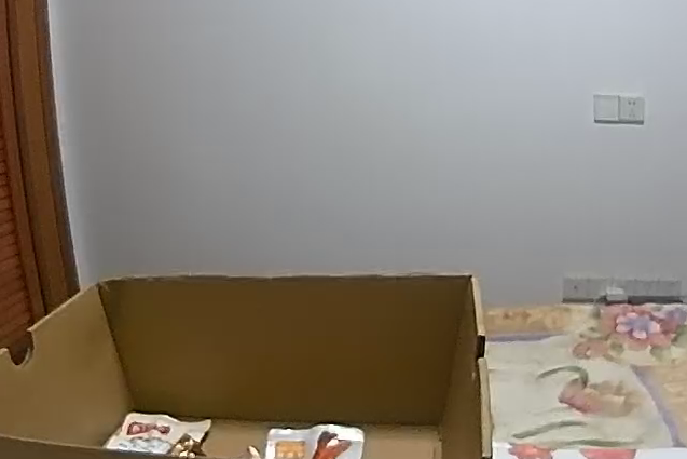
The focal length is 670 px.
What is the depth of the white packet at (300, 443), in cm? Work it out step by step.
Actual span: about 7.0 cm
Endpoints: (267, 442), (362, 446)
Span in the image = sqrt((362 - 267)^2 + (446 - 442)^2) = 95 px
Distance from the camera = focal length * actual span / span in the image = 670 * 7.0 / 95 = 49.4 cm
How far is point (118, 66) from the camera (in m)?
2.24
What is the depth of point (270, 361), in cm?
52.7
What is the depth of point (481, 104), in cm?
204.4
